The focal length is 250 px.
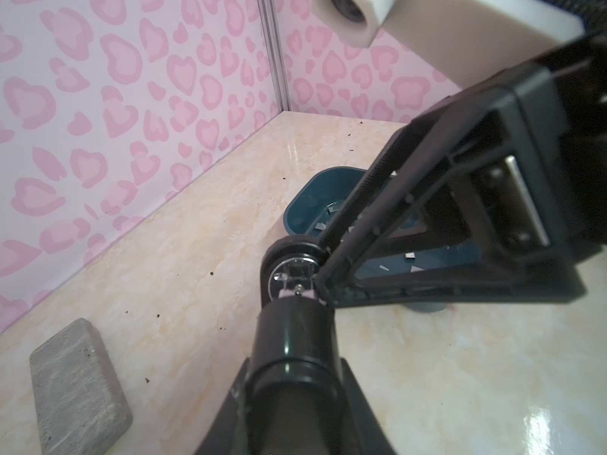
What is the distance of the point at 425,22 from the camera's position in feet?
0.32

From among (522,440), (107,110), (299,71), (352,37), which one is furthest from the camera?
(299,71)

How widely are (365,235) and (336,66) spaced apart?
72.7cm

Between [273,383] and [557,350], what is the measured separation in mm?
343

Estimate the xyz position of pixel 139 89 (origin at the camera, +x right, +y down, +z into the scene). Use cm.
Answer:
(-32.1, -25.1, 48.3)

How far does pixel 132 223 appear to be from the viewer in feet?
1.75

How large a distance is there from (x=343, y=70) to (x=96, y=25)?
1.761 feet

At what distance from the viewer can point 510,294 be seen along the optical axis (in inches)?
3.36

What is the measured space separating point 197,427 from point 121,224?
42.2cm

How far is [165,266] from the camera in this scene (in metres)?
0.42

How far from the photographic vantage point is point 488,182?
0.08 meters

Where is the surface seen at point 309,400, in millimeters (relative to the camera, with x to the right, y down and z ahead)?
(1, 41, 64)

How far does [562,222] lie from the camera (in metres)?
0.07

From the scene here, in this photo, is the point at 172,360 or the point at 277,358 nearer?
the point at 277,358

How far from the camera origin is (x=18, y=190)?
1.243ft

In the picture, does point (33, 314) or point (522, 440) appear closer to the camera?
point (522, 440)

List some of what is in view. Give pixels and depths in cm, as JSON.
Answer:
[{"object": "stapler", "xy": [294, 342], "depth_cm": 7.0}]

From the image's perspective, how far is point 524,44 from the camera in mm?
86
